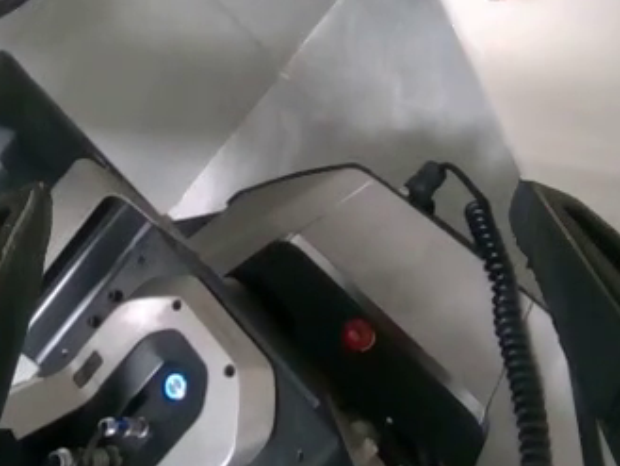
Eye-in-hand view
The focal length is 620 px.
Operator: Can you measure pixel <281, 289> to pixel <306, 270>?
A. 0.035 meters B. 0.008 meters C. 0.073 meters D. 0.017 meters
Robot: A
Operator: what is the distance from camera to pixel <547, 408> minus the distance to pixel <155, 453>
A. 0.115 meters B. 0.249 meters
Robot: A
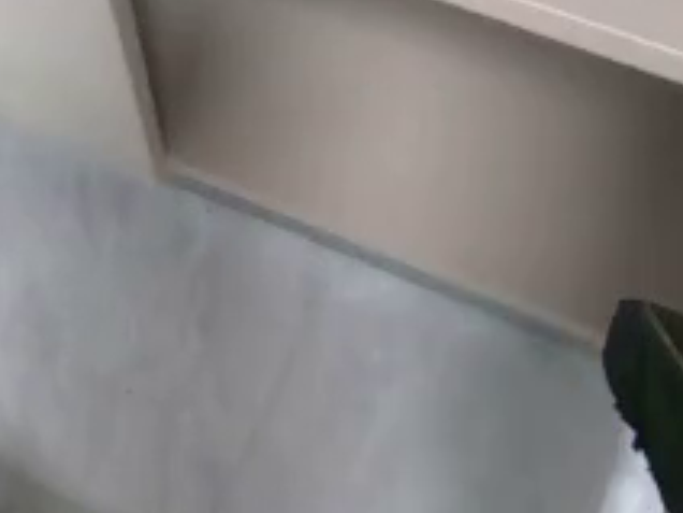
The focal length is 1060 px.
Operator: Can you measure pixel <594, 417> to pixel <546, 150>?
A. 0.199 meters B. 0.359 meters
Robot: A
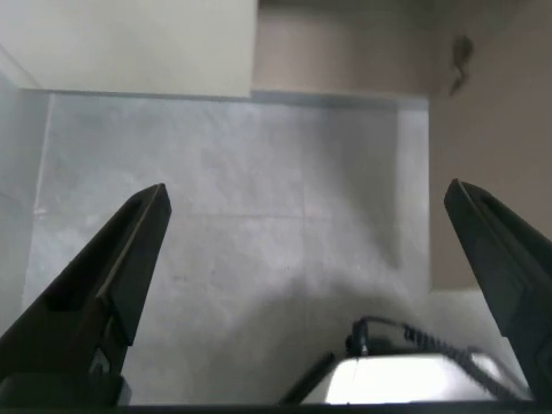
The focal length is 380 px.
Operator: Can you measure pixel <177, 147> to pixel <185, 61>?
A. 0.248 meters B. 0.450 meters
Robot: A
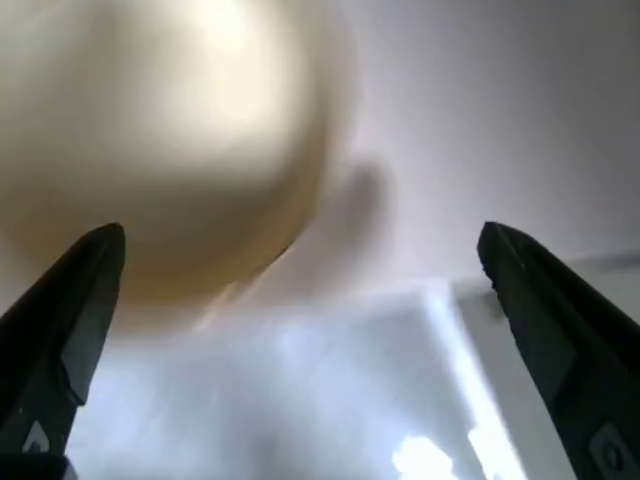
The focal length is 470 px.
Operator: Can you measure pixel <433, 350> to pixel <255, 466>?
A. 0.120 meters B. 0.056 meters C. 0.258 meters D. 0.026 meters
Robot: C
